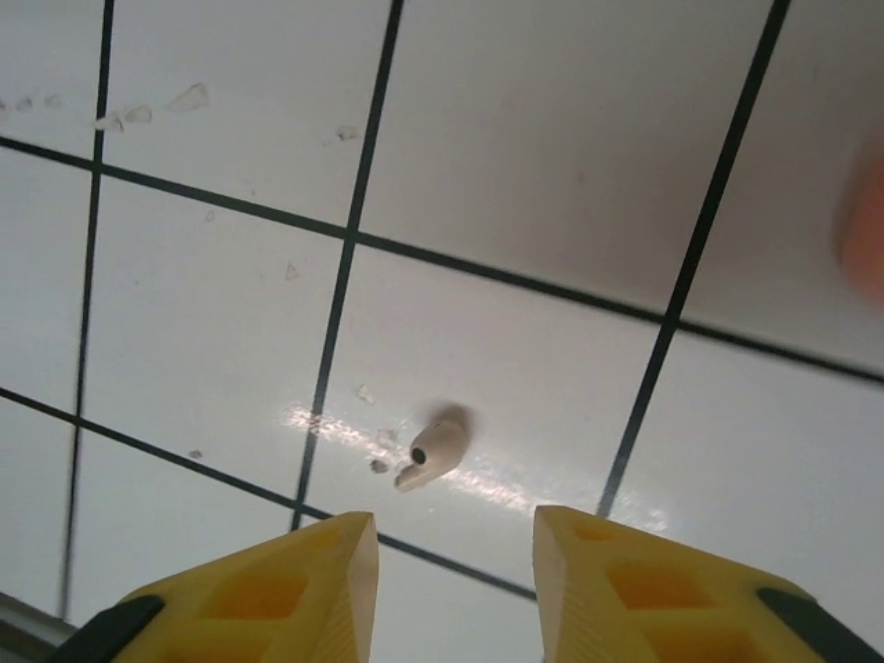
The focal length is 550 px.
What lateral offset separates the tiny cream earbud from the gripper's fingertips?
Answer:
Left by 4 millimeters
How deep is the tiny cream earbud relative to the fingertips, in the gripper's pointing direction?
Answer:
~64 millimeters
